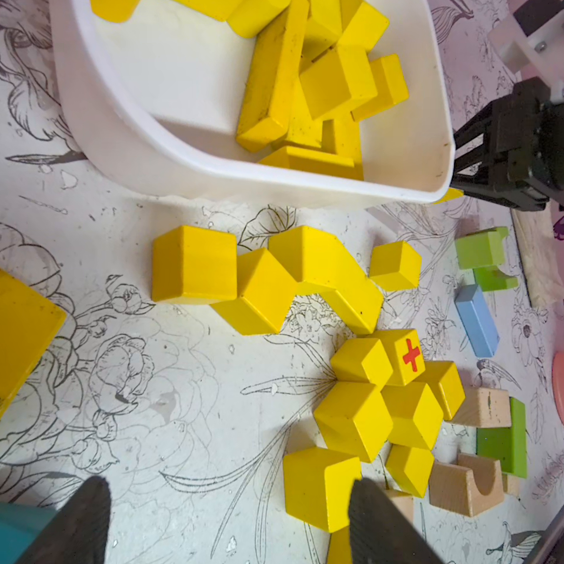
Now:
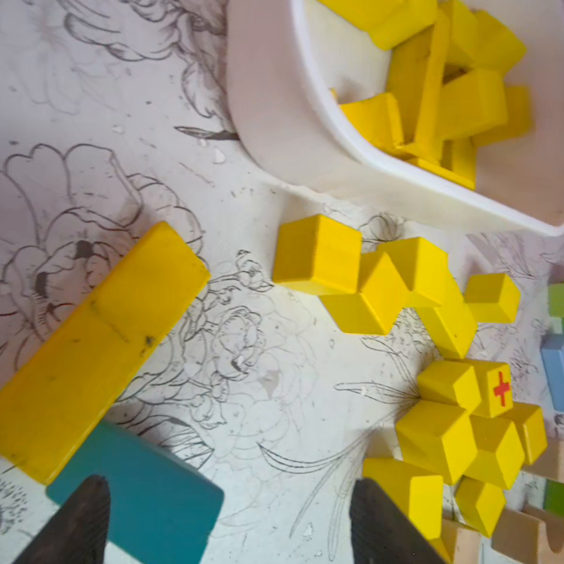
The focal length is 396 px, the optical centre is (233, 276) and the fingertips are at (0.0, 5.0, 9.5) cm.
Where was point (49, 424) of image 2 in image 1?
out of view
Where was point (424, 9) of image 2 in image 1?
out of view
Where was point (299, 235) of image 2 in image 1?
[168, 250]
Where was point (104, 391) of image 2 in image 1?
out of view
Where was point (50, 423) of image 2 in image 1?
out of view
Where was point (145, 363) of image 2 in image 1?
out of view
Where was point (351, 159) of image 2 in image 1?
[193, 171]
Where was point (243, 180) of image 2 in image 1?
[102, 200]
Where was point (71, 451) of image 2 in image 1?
out of view
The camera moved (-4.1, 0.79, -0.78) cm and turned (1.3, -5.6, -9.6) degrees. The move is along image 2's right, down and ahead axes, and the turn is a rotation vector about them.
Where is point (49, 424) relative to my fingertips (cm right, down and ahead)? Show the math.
Match in image 1: out of view, so can't triangulate
Depth by eye ~ 12.9 cm
Right of the camera ~ -6.0 cm
Down from the camera ~ 4.5 cm
Offset = (right, down, depth) - fingertips = (-6.0, 4.5, 12.9) - (0.0, 5.0, 9.5) = (-6.0, -0.5, 3.4) cm
Would closing now pinch that exact spot? no
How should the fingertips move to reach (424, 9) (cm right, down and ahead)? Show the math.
Match in image 1: out of view, so can't triangulate
Depth by eye ~ 23.0 cm
Right of the camera ~ 11.2 cm
Down from the camera ~ -14.6 cm
Offset = (right, down, depth) - fingertips = (11.2, -14.6, 23.0) - (0.0, 5.0, 9.5) = (11.2, -19.6, 13.5) cm
Would closing now pinch that exact spot? no
